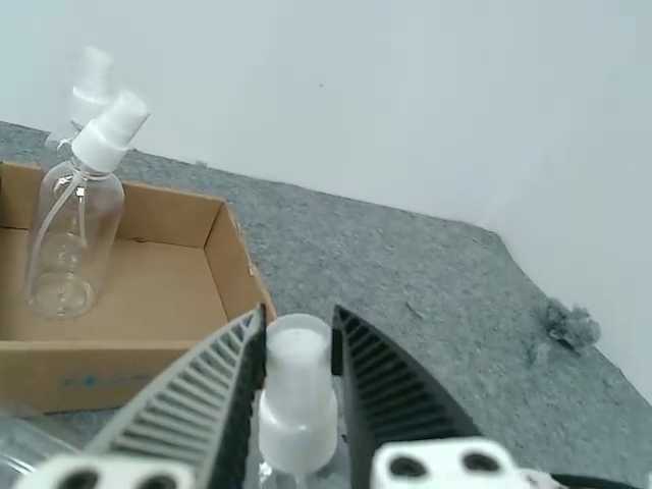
Question: Which object has the greater depth, pixel x=93, y=169 or the pale wall @ x=408, y=92? Answer in a sentence.
Answer: It's the pale wall @ x=408, y=92.

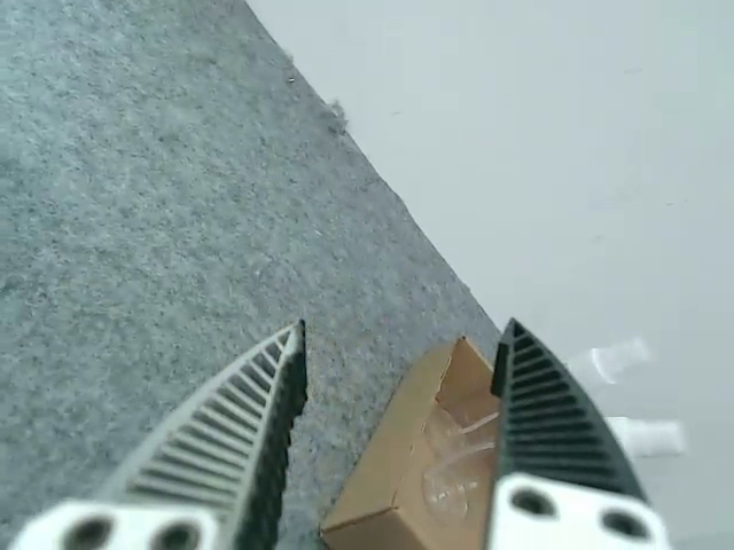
Question: Which object has the greater depth, the box @ x=396, y=463 or pixel x=98, y=70? Answer in a sentence.
Answer: It's pixel x=98, y=70.

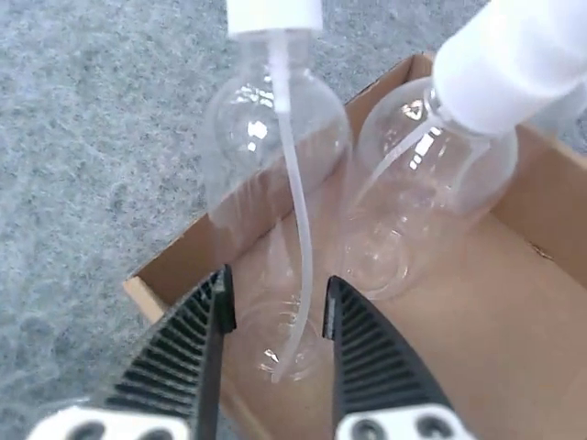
Question: Which object has the greater depth, pixel x=337, y=48 or pixel x=512, y=282? Answer in a sentence.
Answer: It's pixel x=337, y=48.

